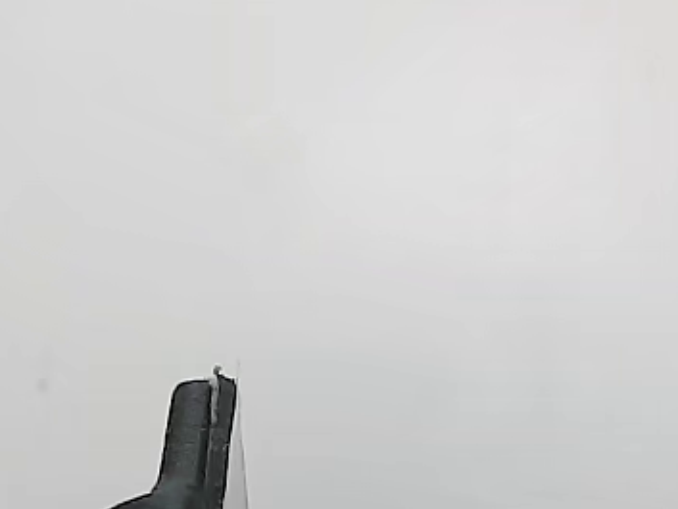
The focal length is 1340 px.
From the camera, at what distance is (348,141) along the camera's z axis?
248 mm

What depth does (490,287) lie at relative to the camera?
9.36 inches

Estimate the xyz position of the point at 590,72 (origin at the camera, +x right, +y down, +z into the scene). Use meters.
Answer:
(0.049, -0.036, 0.256)

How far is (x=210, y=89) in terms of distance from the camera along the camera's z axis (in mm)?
251

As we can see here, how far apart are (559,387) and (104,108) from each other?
10.0 cm

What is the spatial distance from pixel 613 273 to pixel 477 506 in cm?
5.1

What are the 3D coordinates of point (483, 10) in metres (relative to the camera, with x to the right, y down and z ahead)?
(0.029, -0.048, 0.260)

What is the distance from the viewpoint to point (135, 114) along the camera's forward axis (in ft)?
0.816

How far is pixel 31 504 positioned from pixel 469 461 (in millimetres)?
76

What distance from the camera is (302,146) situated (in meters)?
0.247

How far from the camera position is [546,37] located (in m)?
0.258

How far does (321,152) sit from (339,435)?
54 millimetres

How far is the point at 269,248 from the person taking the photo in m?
0.239

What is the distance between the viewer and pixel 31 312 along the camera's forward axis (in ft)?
0.766

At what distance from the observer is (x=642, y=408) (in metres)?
0.230

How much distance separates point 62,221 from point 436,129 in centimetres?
7.2

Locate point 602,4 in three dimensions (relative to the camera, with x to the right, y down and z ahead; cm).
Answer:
(5.3, -5.0, 26.2)

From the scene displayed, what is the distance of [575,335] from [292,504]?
0.059 metres
